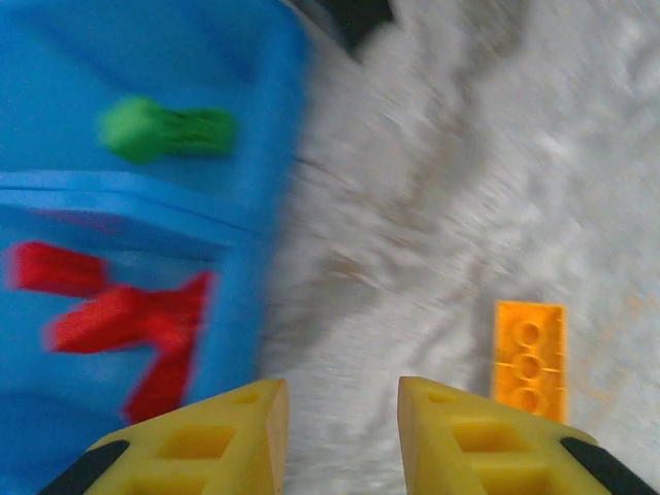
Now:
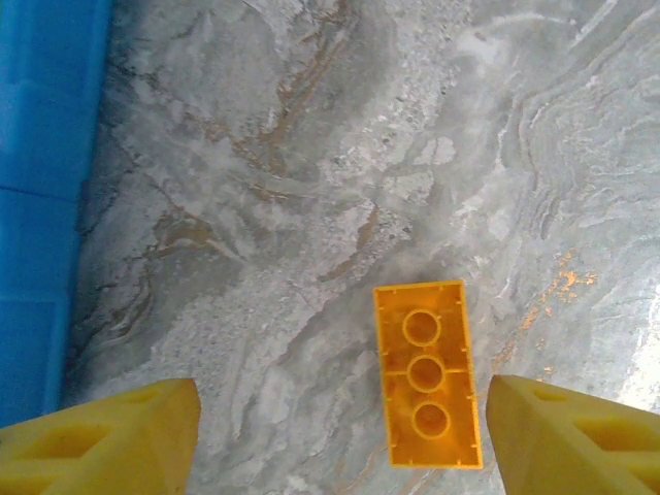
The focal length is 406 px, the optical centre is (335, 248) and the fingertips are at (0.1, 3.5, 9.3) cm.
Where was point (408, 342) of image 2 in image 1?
[517, 343]
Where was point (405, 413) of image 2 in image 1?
[510, 393]
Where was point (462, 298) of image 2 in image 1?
[562, 317]
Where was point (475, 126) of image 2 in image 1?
[556, 197]
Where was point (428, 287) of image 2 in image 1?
[537, 306]
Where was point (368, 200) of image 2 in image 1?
[476, 246]
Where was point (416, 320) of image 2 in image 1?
[524, 328]
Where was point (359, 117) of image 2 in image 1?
[468, 190]
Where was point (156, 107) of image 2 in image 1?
[322, 184]
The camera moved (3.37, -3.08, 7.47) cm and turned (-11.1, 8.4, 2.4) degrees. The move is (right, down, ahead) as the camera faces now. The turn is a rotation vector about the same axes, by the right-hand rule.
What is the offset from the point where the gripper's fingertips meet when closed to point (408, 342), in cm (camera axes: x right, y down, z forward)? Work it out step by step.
Match in image 1: (517, 343)
Lens distortion: small
Without the rotation = (517, 343) rotated by (11.1, -8.4, -2.4) degrees = (448, 254)
Parallax in y = 254 - 342 = -88 px
Pixels from centre = 254 - 248 = 6 px
Depth = (focal length × move down - pixels from centre × move ahead) / parallax = (406 × (-3.08) - 6 × 7.47) / (-88) = (-1250.48 - 44.82) / (-88) = -1295.3 / (-88) = 14.7 cm
Right of the camera = (x - centre x) × depth / focal length = (408 - 335) × 14.7 / 406 = 2.6 cm
Down from the camera = (y - centre y) × depth / focal length = (342 - 248) × 14.7 / 406 = 3.4 cm
Offset = (right, down, depth) - fingertips = (2.6, 3.4, 14.7) - (0.1, 3.5, 9.3) = (2.5, -0.1, 5.4) cm
Would the fingertips close on that exact spot? no
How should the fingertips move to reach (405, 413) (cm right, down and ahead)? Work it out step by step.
Match in image 1: (510, 393)
Lens distortion: small
Without the rotation = (510, 393) rotated by (11.1, -8.4, -2.4) degrees = (441, 299)
Parallax in y = 299 - 413 = -114 px
Pixels from centre = 299 - 248 = 51 px
Depth = (focal length × move down - pixels from centre × move ahead) / parallax = (406 × (-3.08) - 51 × 7.47) / (-114) = (-1250.48 - 380.97) / (-114) = -1631.45 / (-114) = 14.3 cm
Right of the camera = (x - centre x) × depth / focal length = (405 - 335) × 14.3 / 406 = 2.5 cm
Down from the camera = (y - centre y) × depth / focal length = (413 - 248) × 14.3 / 406 = 5.8 cm
Offset = (right, down, depth) - fingertips = (2.5, 5.8, 14.3) - (0.1, 3.5, 9.3) = (2.4, 2.3, 5.0) cm
Would the fingertips close on that exact spot? no
